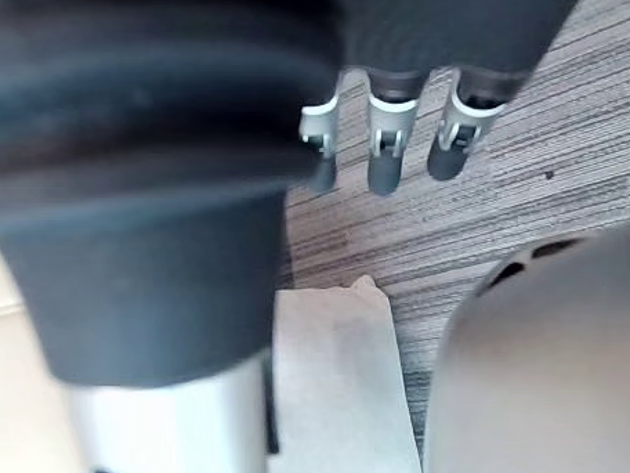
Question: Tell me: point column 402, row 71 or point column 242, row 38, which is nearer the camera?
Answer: point column 242, row 38

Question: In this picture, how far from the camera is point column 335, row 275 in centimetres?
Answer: about 65.6 cm

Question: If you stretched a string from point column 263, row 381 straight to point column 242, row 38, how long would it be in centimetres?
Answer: about 5.1 cm

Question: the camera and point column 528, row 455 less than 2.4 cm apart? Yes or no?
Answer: no

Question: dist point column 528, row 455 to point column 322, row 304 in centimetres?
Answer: about 40.9 cm

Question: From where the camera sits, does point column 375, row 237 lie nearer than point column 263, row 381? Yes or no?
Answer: no

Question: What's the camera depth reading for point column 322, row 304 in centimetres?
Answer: about 46.5 cm

